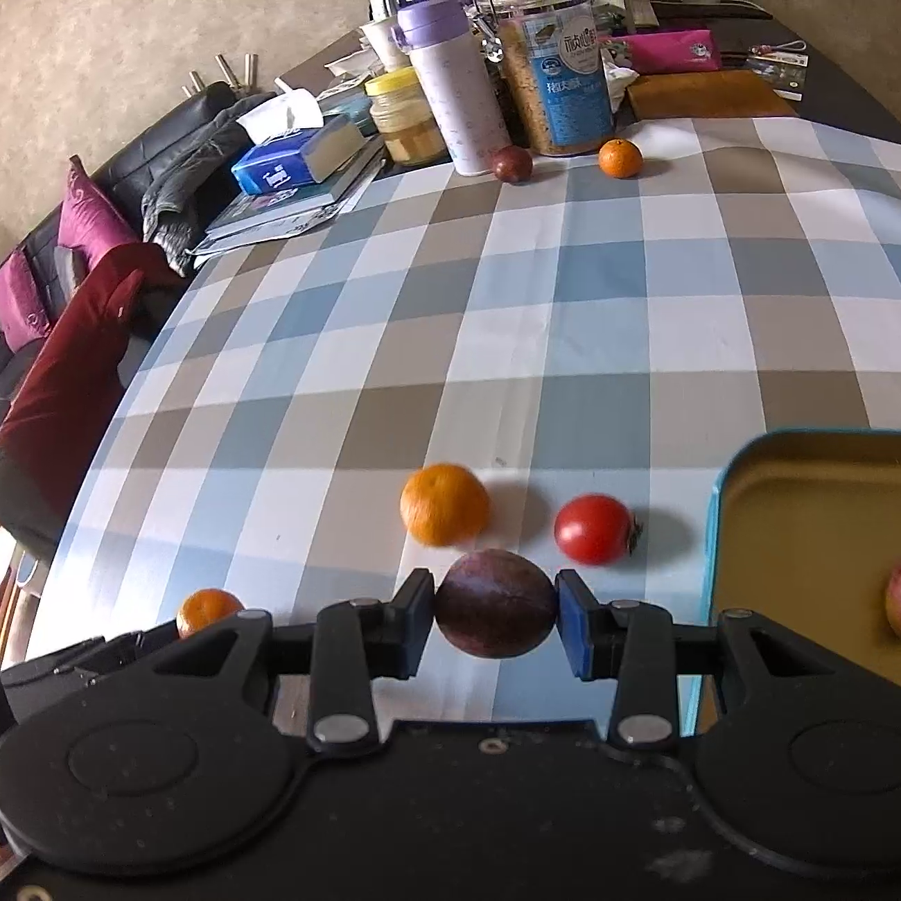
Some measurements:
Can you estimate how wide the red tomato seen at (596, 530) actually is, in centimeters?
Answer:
3.5 centimeters
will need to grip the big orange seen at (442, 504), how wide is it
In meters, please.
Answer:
0.043 meters
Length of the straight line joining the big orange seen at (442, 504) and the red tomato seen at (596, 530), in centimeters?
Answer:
7.3 centimeters
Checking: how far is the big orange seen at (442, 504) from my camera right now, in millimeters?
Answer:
243 millimeters
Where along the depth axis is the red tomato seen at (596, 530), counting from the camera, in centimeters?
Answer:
22.1 centimeters
